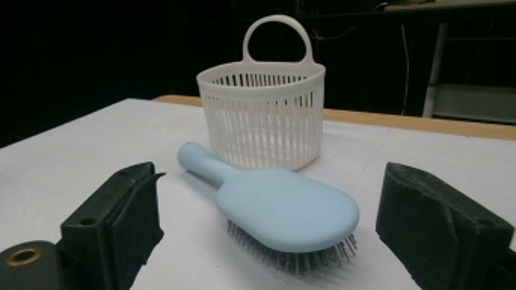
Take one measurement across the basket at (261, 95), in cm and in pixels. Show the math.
Actual size ≈ 12.0 cm
Edge pixels: (199, 90), (323, 93)
Size in the image = √((323 − 199)² + (93 − 90)²) = 124 px
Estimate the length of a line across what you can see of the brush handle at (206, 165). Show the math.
Actual size ≈ 2.4 cm
Edge pixels: (200, 175), (213, 155)
Size in the image = √((213 − 200)² + (175 − 155)²) = 24 px
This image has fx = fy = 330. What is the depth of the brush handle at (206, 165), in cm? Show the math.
Depth = focal length × actual size ÷ size in the image = 330 × 2.4 ÷ 24 = 33.0 cm
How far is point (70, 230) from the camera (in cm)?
6.6
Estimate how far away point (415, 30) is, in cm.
133.8
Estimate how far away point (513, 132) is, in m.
0.385
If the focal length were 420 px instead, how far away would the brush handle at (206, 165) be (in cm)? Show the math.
Depth = focal length × actual size ÷ size in the image = 420 × 2.4 ÷ 24 = 42.0 cm
